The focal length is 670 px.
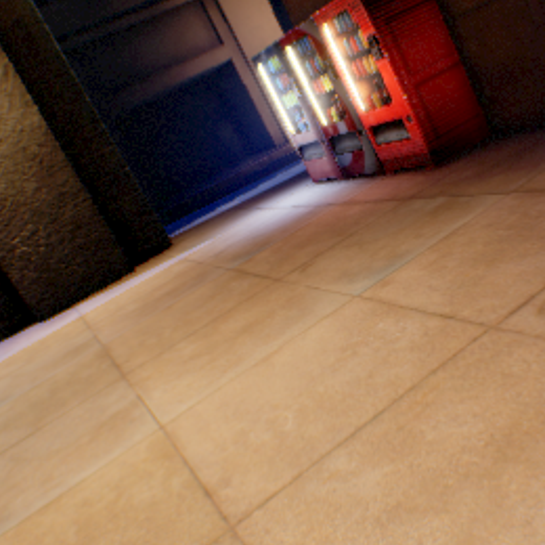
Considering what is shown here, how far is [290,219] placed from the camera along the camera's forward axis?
332 inches

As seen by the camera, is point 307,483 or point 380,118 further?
point 380,118

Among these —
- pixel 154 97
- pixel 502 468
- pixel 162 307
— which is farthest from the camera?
pixel 154 97

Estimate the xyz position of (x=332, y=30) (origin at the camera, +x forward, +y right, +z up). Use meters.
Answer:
(7.65, 0.73, 2.83)

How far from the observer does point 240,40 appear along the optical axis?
885 inches

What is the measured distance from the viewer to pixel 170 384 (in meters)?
4.83

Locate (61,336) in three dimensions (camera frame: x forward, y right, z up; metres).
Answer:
(8.61, -2.47, -0.74)

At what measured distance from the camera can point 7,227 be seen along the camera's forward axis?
10060mm

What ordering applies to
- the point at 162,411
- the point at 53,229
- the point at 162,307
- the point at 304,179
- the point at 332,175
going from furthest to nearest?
1. the point at 304,179
2. the point at 53,229
3. the point at 332,175
4. the point at 162,307
5. the point at 162,411

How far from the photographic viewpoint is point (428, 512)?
87.8 inches

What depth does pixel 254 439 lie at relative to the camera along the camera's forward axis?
3.40 m

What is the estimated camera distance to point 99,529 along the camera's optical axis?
339cm

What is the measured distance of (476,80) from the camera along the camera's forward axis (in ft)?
22.9

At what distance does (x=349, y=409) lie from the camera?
3.16 meters

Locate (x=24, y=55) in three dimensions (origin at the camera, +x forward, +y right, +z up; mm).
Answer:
(10309, -3548, 3209)

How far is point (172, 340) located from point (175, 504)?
8.94 ft

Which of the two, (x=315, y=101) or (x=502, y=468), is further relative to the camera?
(x=315, y=101)

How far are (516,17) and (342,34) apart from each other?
2.11 m

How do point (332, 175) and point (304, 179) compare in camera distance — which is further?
point (304, 179)

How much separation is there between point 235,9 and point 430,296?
20608mm

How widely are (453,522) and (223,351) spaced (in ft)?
9.71

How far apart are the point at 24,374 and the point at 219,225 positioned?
4216mm

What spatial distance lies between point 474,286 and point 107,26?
65.5ft
